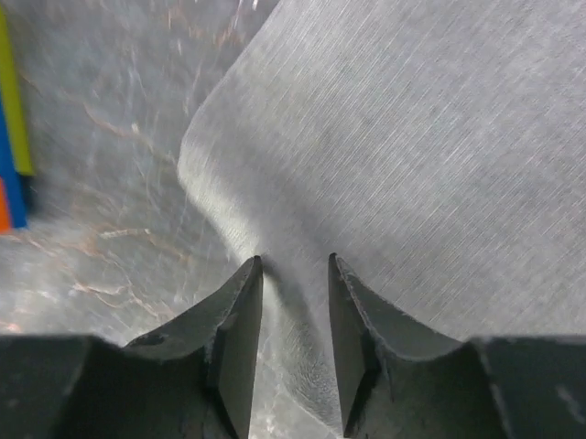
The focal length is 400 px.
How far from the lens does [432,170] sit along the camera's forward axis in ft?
0.559

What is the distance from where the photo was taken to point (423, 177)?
17.2 cm

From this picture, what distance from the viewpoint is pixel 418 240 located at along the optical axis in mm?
175

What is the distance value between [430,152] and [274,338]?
115mm

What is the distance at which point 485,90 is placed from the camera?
0.508 feet

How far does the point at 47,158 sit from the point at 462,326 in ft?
0.773

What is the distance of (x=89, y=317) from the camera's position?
235mm

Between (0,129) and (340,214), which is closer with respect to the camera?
(340,214)

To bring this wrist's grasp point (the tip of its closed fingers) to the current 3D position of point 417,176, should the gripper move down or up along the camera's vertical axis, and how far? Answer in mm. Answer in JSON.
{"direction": "up", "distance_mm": 36}

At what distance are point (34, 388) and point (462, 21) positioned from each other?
0.172 metres

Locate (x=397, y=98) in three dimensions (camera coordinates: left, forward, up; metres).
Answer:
(-0.044, 0.164, 0.051)

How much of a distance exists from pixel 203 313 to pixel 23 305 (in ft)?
0.712

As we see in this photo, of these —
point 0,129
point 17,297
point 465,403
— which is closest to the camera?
point 465,403

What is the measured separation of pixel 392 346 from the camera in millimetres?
68

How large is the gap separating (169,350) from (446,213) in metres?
0.139

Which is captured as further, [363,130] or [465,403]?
[363,130]

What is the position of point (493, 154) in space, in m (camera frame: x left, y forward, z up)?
(-0.083, 0.162, 0.027)

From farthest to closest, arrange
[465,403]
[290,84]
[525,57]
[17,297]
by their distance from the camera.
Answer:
[17,297] → [290,84] → [525,57] → [465,403]

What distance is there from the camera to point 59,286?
0.238 metres

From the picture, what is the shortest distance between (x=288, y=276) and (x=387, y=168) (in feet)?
0.222

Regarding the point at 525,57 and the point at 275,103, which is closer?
the point at 525,57

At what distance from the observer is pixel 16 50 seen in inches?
8.71

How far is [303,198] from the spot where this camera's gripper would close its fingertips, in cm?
4.7

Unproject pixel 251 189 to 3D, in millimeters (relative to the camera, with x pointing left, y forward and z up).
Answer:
(20, 195, 15)

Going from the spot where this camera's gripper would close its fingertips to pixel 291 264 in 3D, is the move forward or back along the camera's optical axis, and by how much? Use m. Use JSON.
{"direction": "forward", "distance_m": 0.038}

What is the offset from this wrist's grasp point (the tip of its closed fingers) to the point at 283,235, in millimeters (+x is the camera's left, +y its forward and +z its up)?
(5, 39, 10)

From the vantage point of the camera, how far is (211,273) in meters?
0.205
